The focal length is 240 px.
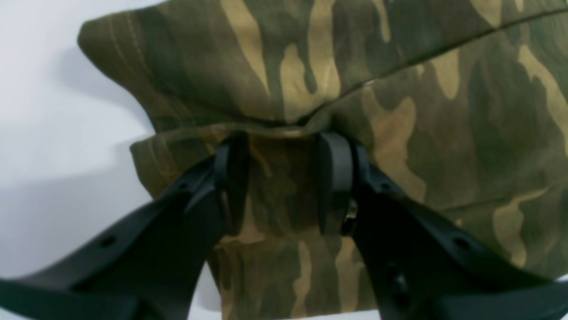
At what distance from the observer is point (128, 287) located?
5.5 centimetres

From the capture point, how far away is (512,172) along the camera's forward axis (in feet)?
0.34

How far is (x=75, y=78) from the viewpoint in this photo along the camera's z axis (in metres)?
0.12

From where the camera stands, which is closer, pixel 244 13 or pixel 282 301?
pixel 244 13

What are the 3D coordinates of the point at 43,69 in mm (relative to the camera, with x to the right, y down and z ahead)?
(-126, -48, 121)

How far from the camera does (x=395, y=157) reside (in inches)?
4.35

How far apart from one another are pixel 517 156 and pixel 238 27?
129 mm

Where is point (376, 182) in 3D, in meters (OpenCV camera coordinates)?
(0.031, 0.007, 0.084)

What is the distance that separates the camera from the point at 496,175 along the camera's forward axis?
10.7cm

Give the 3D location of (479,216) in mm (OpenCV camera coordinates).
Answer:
(92, 26, 116)

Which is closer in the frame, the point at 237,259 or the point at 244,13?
the point at 244,13

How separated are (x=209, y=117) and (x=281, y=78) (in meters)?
0.04

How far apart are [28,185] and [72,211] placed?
28mm

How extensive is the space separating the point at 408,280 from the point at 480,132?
0.08 metres

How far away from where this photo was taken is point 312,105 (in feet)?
0.35

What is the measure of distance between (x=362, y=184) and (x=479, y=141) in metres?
0.06

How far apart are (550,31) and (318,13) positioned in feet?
0.34

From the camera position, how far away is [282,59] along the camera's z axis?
0.10 meters

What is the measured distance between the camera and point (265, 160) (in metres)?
0.12

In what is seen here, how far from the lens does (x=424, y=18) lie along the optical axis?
10.8 cm
